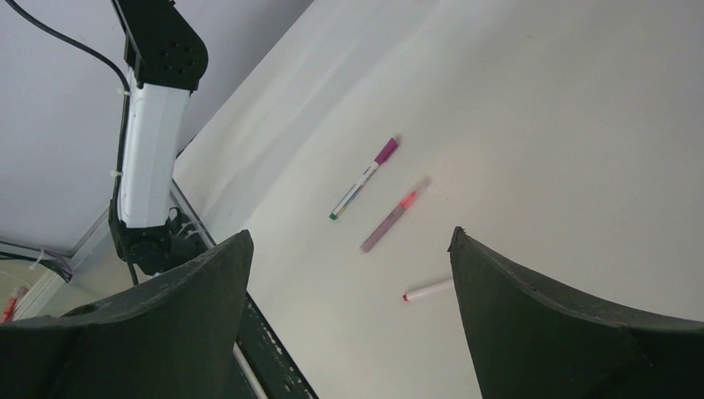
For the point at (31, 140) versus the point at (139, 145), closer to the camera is the point at (139, 145).
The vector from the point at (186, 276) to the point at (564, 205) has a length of 38.9 centimetres.
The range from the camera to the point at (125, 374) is 6.6 centimetres.
